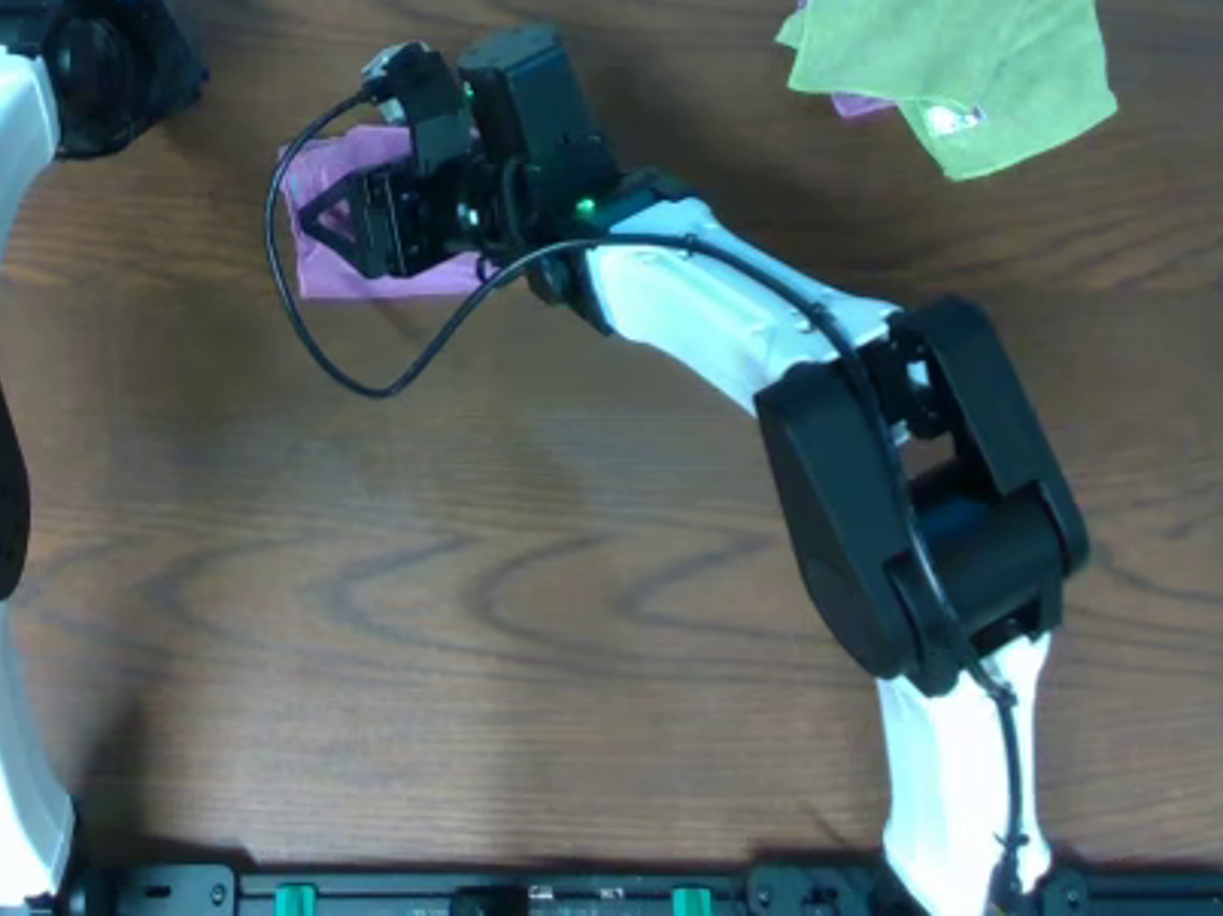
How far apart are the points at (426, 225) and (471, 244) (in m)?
0.031
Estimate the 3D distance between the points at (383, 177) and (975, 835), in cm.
45.8
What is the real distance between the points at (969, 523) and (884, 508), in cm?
3.9
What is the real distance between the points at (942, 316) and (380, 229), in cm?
38.1
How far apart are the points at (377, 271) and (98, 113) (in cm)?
18.5
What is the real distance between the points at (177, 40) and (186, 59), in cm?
1.2
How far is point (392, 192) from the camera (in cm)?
80.1
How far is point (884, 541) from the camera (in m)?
0.512
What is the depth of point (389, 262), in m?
0.815
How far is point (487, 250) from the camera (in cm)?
80.8
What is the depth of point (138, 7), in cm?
82.0
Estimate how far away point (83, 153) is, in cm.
84.5
